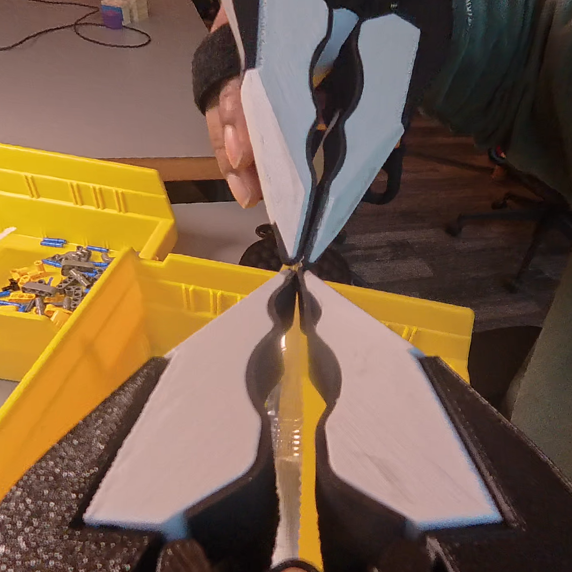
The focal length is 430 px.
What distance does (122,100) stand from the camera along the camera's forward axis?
2.247 ft

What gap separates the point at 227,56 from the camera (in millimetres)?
179

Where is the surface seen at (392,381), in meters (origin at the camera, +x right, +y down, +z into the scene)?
(0.023, 0.021, 0.088)

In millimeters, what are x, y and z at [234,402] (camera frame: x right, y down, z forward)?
(-10, 23, 84)

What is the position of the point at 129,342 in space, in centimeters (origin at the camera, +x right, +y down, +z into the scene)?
(-12.8, 5.0, 36.3)

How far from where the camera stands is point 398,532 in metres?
0.062

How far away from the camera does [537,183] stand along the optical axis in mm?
1588

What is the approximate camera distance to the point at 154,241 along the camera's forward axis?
1.463 feet

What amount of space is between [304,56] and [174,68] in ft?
2.476

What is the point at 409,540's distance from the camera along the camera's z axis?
0.060 meters

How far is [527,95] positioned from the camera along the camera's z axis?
1.197 ft

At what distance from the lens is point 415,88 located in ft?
0.550

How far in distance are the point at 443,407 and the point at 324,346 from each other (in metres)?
0.030

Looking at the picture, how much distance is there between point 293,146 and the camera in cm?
15.0
